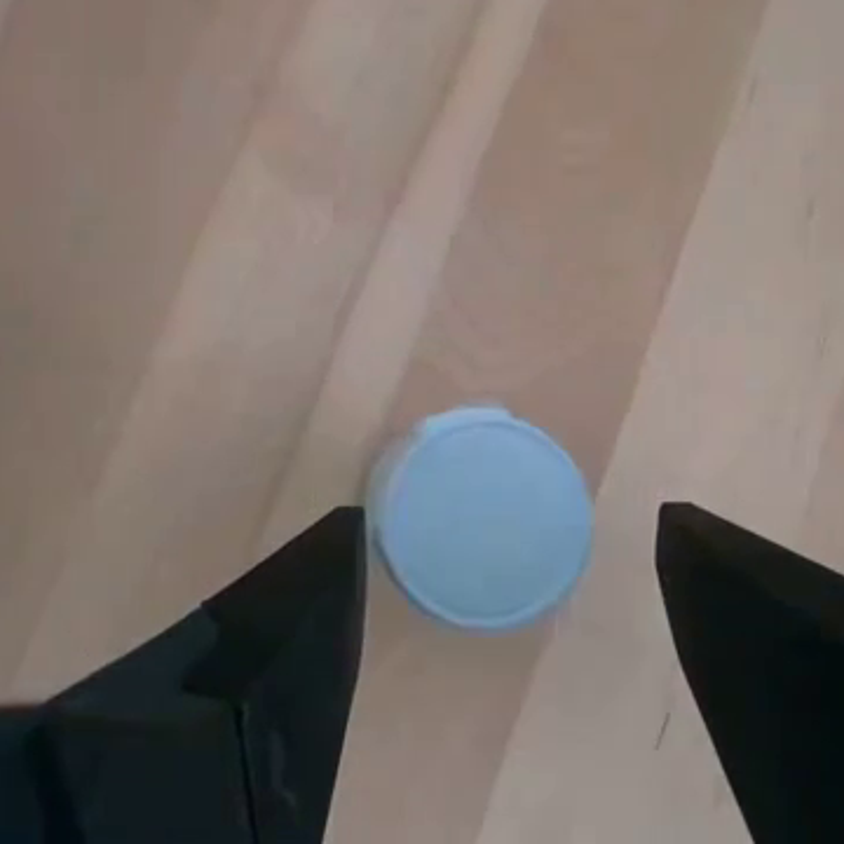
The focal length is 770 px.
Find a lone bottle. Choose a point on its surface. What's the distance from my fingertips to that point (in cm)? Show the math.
Where the fingertips would meet: at (513, 554), depth ≈ 10.9 cm
Lone bottle: at (481, 516), depth ≈ 9.4 cm
Forward = object depth - fingertip depth = 9.4 - 10.9 = -1.5 cm
Right of the fingertips ≈ -0.5 cm
Down from the fingertips ≈ -0.7 cm
Straight-line distance = √(forward² + right² + down²) = √((-1.5)² + (-0.5)² + (-0.7)²) = 1.7 cm
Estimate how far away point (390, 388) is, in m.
0.154
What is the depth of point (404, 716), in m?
0.151
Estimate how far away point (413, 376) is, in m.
0.155
